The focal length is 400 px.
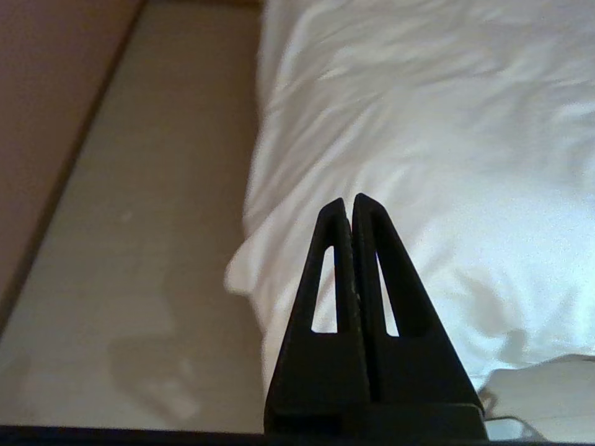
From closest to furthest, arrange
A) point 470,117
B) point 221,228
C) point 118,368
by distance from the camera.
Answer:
1. point 470,117
2. point 118,368
3. point 221,228

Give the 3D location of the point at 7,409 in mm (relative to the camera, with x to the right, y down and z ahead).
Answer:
(-594, 384, 841)

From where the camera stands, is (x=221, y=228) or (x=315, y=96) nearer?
(x=315, y=96)

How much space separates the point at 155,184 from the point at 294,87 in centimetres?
68.4

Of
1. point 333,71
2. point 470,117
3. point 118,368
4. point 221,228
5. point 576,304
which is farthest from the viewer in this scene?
point 221,228

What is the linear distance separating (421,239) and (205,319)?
0.67 m

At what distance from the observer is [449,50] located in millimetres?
788

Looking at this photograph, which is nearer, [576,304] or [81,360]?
[576,304]

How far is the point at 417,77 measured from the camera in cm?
68.4

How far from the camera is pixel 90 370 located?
90.3 centimetres

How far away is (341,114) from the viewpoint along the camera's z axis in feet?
2.10

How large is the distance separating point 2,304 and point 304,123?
82.3 cm

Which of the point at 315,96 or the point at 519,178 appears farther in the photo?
the point at 315,96

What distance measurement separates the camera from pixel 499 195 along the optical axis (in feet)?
1.71

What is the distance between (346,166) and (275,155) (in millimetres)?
182

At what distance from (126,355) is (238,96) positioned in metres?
1.08

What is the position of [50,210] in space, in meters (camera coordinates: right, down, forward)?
(-0.702, -0.034, 1.172)

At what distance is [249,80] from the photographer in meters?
1.70

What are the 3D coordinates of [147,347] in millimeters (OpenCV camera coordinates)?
(-348, 290, 947)

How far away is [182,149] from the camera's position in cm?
139.7

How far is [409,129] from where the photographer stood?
576 millimetres

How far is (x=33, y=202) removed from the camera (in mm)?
1088

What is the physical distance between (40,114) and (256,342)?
855 mm
